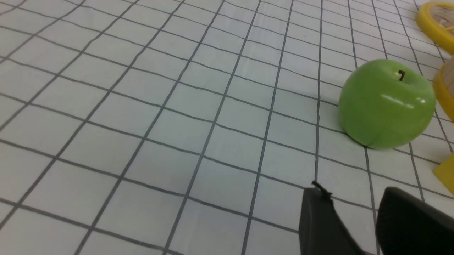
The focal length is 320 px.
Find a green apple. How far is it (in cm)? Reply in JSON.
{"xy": [387, 100], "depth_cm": 26.6}
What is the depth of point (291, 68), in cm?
37.4
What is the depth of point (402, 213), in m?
0.10
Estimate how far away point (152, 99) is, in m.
0.29
